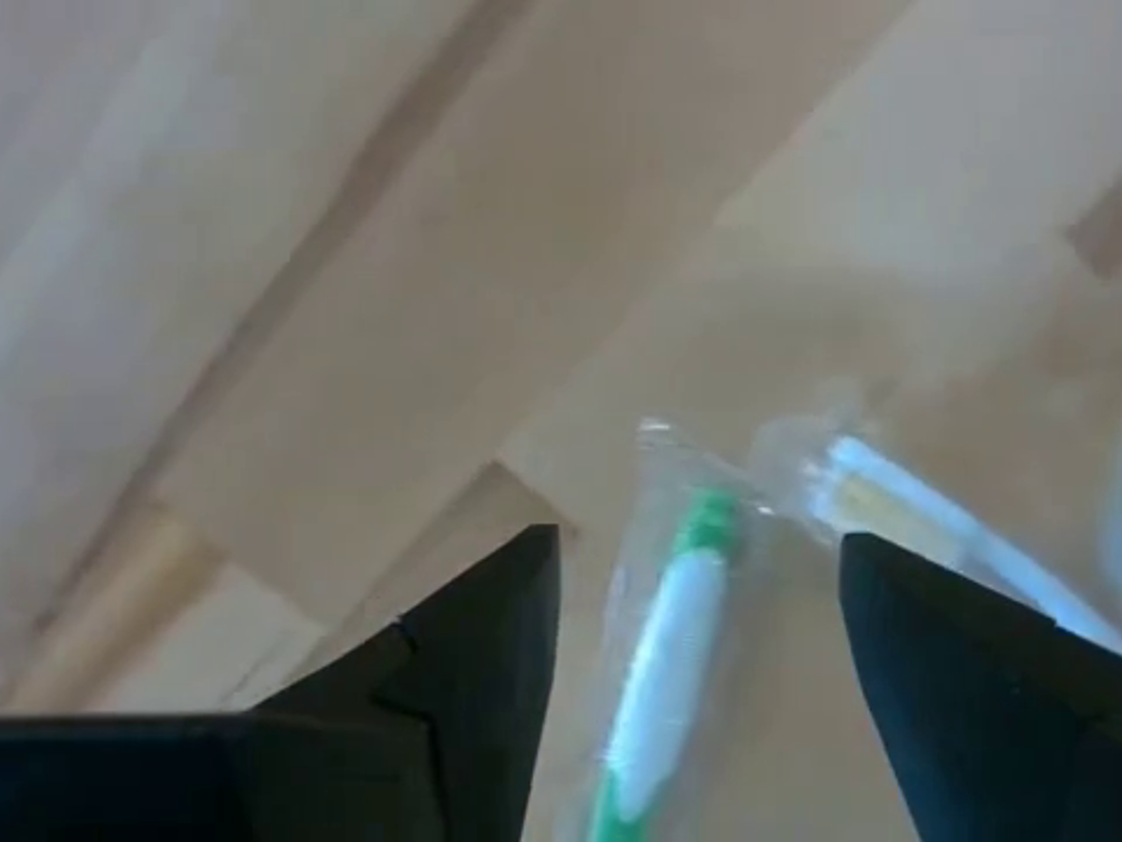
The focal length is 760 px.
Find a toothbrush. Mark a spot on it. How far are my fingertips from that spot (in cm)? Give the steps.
Where the fingertips would meet: pixel (703, 560), depth ≈ 11.0 cm
Toothbrush: pixel (655, 714), depth ≈ 14.8 cm
Ahead = object depth - fingertip depth = 14.8 - 11.0 = 3.8 cm
Right of the fingertips ≈ -0.6 cm
Down from the fingertips ≈ 3.7 cm
Total distance = √(ahead² + right² + down²) = √(3.8² + (-0.6)² + 3.7²) = 5.3 cm
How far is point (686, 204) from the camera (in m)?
0.12
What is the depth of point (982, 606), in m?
0.08
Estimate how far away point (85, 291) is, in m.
0.13
